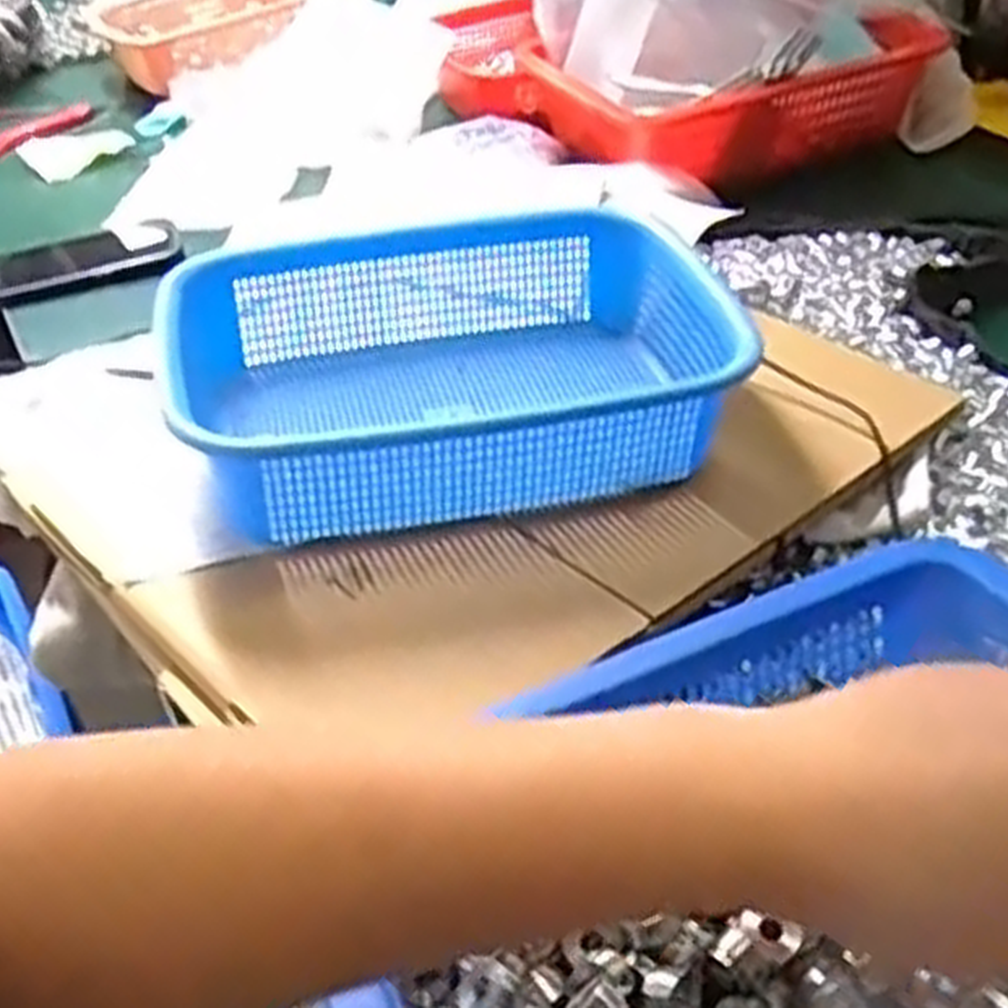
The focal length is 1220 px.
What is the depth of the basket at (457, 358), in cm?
64.1
